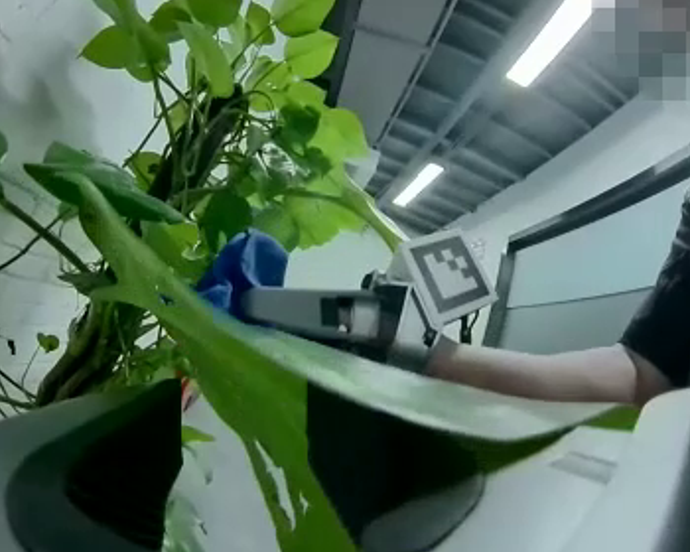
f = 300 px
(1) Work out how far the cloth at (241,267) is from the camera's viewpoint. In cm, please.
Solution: 21.1
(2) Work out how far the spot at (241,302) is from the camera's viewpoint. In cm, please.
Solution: 21.4
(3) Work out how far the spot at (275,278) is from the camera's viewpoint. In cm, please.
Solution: 23.7
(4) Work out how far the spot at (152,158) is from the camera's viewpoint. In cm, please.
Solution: 44.0
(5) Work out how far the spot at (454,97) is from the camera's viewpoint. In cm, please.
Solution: 260.4
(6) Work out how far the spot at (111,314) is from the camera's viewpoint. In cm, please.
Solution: 30.9
